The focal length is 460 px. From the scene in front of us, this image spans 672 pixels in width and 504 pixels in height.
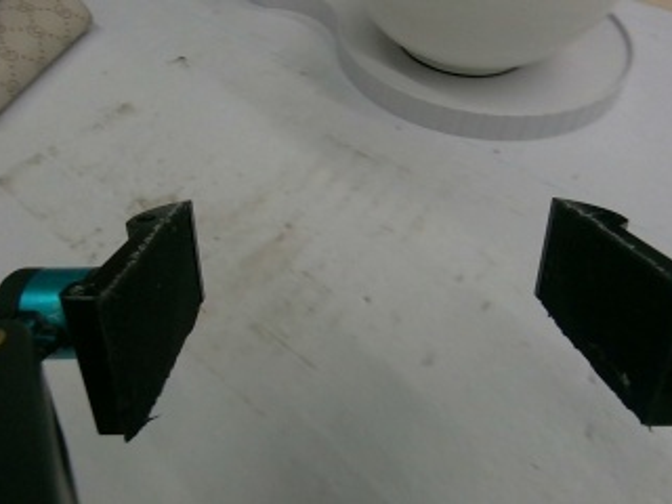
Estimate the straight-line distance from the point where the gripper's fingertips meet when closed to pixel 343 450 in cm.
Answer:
6.4

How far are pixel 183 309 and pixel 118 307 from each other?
0.078 feet

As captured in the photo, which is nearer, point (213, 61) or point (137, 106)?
point (137, 106)

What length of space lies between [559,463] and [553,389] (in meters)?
0.024

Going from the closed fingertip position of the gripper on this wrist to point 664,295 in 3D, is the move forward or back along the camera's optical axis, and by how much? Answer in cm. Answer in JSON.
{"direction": "back", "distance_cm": 4.3}

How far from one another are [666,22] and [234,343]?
1.110 feet

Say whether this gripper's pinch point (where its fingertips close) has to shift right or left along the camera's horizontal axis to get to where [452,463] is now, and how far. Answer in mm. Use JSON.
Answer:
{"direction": "right", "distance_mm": 28}

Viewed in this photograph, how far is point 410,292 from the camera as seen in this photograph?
0.176 meters

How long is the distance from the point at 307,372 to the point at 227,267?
5.5cm

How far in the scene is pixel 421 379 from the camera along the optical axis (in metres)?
0.156

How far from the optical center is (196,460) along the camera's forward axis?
141 millimetres

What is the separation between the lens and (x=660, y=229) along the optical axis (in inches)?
7.65

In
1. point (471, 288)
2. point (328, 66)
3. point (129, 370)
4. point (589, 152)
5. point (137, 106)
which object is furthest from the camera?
point (328, 66)

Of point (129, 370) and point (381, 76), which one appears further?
point (381, 76)

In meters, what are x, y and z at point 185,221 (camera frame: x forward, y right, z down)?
(0.096, -0.032, -0.006)

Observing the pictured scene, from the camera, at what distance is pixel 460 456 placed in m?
0.141

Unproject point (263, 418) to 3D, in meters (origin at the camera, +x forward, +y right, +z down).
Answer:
(0.148, -0.024, 0.054)

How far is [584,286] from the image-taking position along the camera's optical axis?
8.6 centimetres

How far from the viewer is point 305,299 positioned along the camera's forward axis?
0.175 meters

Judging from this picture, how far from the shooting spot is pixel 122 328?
71 mm

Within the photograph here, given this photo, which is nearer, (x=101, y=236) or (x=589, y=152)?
(x=101, y=236)

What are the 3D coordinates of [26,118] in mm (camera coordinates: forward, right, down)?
(238, -164, -70)

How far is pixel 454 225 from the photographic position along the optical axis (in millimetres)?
196

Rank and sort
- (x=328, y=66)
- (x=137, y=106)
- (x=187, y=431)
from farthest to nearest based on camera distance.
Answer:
(x=328, y=66) > (x=137, y=106) > (x=187, y=431)

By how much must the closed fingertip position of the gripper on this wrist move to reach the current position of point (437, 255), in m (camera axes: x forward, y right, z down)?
(0.074, 0.033, -0.005)

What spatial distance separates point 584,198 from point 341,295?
0.397 ft

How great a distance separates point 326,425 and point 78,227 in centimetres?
13.5
